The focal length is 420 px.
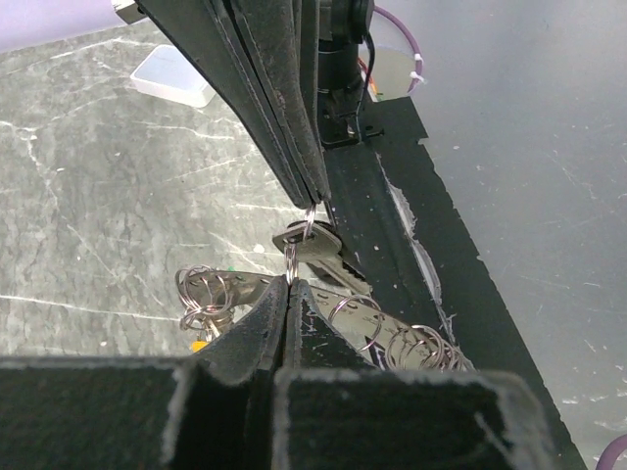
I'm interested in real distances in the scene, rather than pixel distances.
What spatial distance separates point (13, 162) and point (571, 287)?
23.69 inches

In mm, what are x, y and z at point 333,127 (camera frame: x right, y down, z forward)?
(22, -117, 462)

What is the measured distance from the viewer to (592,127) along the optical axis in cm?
44.3

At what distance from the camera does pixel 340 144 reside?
45.5 cm

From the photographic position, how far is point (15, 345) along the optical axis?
1.227 ft

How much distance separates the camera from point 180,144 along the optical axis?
1.582 feet

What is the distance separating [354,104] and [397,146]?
0.073 m

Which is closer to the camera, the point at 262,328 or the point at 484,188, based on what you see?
the point at 262,328

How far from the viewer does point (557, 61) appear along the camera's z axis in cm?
49.8

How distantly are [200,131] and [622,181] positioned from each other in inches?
17.44

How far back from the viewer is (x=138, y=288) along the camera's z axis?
15.49 inches

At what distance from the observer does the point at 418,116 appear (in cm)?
46.9

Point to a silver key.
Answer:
(332, 257)

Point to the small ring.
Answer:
(292, 260)

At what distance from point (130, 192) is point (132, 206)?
0.019 m

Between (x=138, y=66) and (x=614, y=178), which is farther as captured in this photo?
(x=138, y=66)

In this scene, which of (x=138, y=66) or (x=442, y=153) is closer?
(x=442, y=153)

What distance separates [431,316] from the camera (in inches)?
13.99

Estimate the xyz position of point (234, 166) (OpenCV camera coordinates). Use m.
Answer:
(-0.085, -0.074, 0.459)
